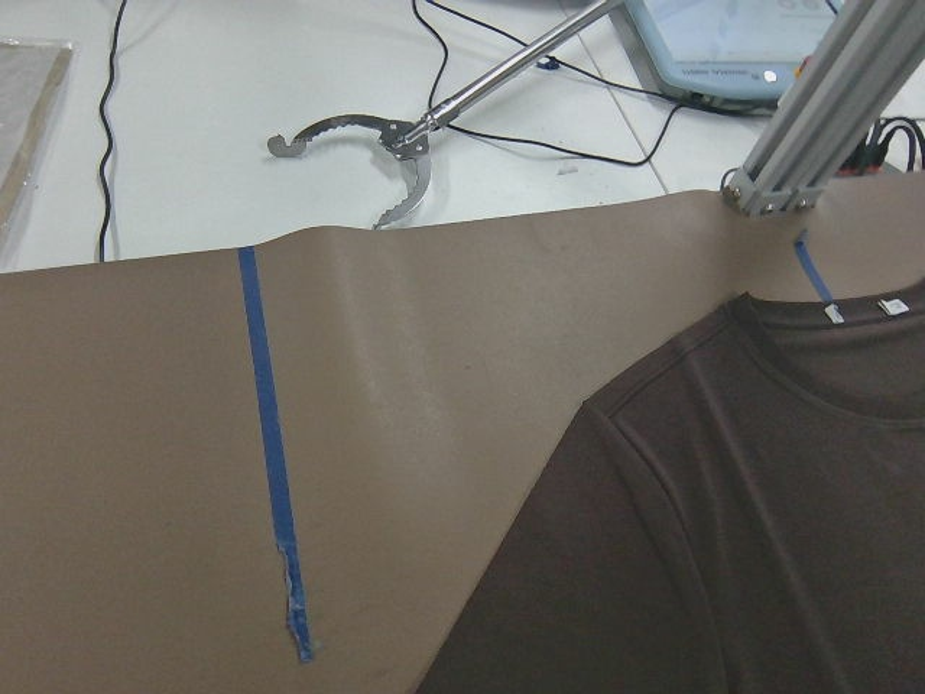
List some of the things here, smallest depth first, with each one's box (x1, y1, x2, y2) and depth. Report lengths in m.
1. blue tape strip: [238, 247, 314, 662], 0.354 m
2. dark brown t-shirt: [419, 283, 925, 694], 0.394 m
3. blue tape strip: [793, 230, 834, 305], 0.509 m
4. clear plastic bag: [0, 38, 72, 246], 0.630 m

